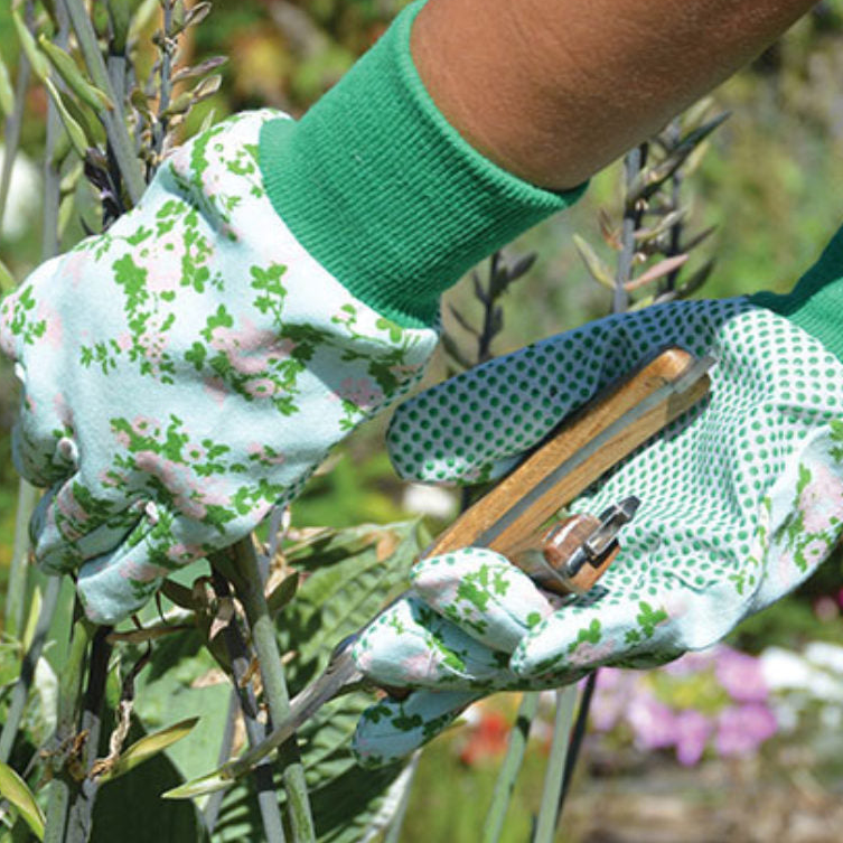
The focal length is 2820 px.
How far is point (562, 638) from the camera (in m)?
0.76
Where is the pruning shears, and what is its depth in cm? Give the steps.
Pixel: (525, 520)
Opposite edges: (171, 794), (713, 361)
Size in the image = sqrt((713 - 171)**2 + (794 - 361)**2) = 694 px
Physical size ~ 19.6 cm
Distance from the camera = focal length * physical size / size in the image = 2820 * 19.6 / 694 = 79.6 cm
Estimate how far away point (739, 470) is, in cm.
78.5
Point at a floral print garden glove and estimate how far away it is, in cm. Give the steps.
Pixel: (241, 320)
Opposite edges: (37, 554), (441, 116)
Size in the image = sqrt((441 - 37)**2 + (554 - 116)**2) = 596 px
Physical size ~ 16.1 cm
Distance from the camera = focal length * physical size / size in the image = 2820 * 16.1 / 596 = 76.2 cm
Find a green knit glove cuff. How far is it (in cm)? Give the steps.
Pixel: (393, 185)
Opposite edges: (310, 110), (474, 262)
Size in the image = sqrt((474 - 310)**2 + (262 - 110)**2) = 224 px
Physical size ~ 6.0 cm
Distance from the camera = focal length * physical size / size in the image = 2820 * 6.0 / 224 = 75.5 cm
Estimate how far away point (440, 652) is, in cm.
77.6
